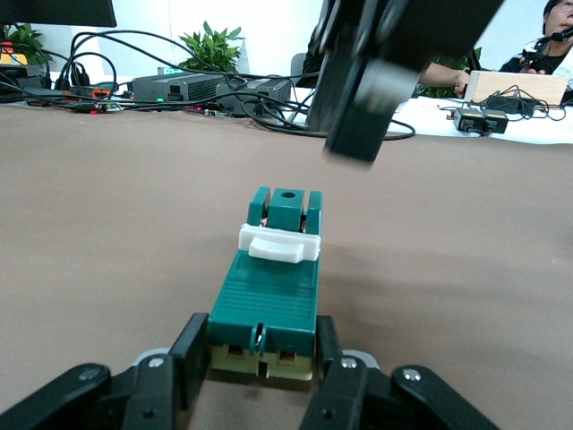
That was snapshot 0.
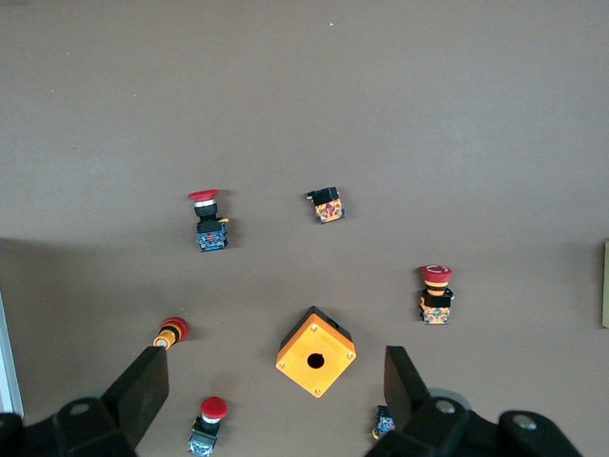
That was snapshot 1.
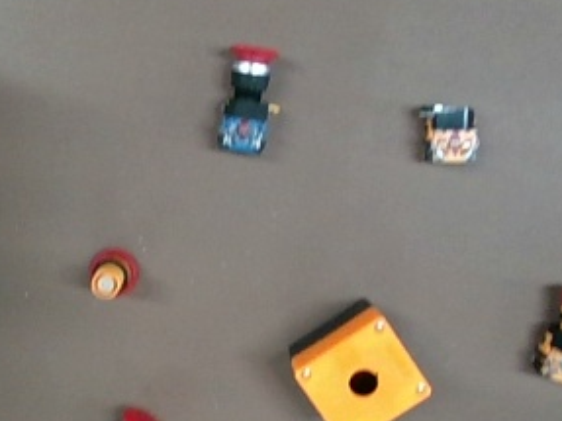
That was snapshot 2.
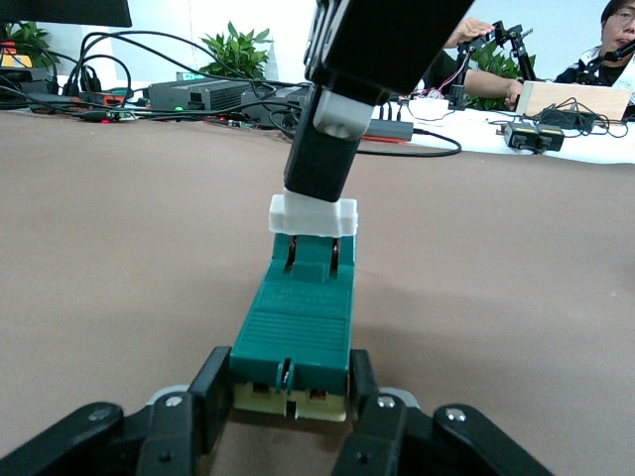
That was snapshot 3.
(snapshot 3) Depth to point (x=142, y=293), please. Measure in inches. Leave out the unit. 8.6
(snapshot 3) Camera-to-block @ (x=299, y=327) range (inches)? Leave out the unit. 6.1
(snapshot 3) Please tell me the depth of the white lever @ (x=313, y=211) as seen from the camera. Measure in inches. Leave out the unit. 7.1
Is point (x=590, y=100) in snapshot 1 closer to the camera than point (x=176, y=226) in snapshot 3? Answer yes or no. no
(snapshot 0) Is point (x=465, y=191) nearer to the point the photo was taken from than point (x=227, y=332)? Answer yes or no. no
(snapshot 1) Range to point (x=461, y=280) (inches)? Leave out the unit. 20.0
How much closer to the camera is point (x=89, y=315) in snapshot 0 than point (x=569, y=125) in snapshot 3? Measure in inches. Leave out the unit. 30.1
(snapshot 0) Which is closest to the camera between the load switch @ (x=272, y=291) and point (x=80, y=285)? load switch @ (x=272, y=291)
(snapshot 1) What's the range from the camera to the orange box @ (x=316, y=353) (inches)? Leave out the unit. 18.5
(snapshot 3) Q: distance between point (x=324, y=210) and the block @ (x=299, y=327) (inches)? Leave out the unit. 2.2
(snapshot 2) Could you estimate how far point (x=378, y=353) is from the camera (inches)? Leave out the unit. 22.0
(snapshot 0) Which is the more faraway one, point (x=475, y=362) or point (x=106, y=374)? point (x=475, y=362)
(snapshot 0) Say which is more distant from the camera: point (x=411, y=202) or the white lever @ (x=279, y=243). point (x=411, y=202)
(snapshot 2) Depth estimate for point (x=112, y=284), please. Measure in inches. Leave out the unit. 22.1
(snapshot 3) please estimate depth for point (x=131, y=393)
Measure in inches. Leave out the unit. 6.2
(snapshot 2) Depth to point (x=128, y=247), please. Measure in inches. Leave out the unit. 23.5
